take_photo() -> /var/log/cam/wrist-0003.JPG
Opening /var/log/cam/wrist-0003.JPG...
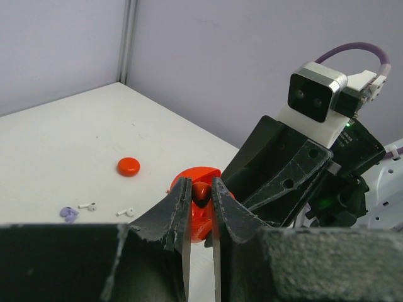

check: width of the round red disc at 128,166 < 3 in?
Yes.
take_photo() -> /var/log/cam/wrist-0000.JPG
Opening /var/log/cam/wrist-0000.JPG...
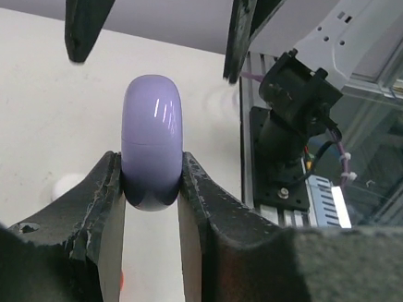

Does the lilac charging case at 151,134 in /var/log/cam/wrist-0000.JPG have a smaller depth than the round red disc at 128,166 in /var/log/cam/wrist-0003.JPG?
Yes.
